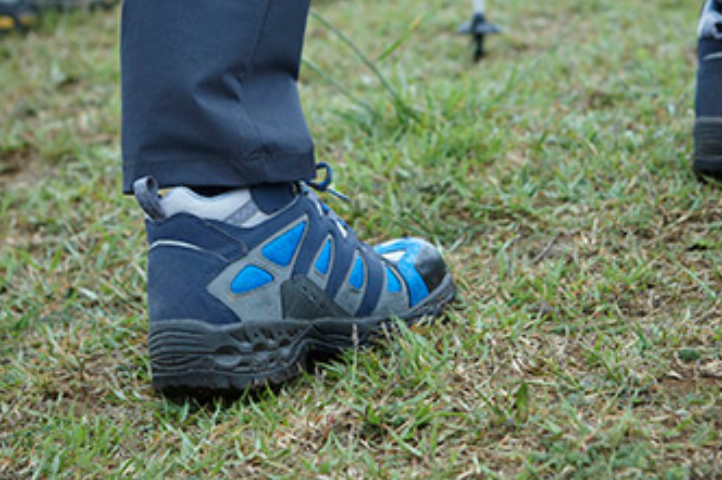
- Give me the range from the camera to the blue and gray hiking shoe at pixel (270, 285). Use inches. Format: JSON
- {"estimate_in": 36.1}
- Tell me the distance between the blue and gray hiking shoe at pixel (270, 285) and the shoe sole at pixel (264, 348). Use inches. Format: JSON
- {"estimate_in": 1.8}
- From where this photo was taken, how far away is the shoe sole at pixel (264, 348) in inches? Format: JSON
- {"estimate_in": 36.4}
